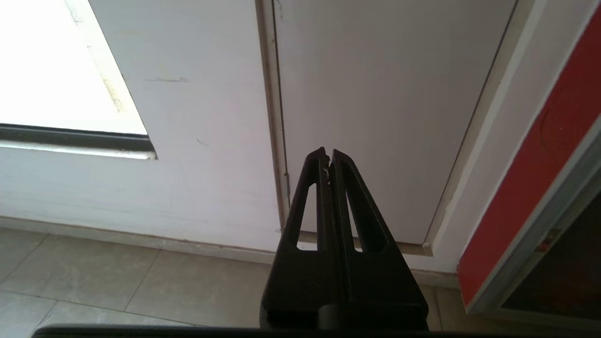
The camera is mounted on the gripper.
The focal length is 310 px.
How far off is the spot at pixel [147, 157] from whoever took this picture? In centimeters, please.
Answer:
Around 103.3cm
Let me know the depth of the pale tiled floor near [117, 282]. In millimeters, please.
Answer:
Around 1283mm
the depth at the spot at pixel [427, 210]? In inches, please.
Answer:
Around 40.1in
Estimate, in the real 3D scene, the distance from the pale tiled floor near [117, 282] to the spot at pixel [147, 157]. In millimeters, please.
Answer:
Around 628mm
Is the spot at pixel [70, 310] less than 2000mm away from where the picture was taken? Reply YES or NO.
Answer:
YES
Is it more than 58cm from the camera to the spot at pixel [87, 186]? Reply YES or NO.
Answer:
YES
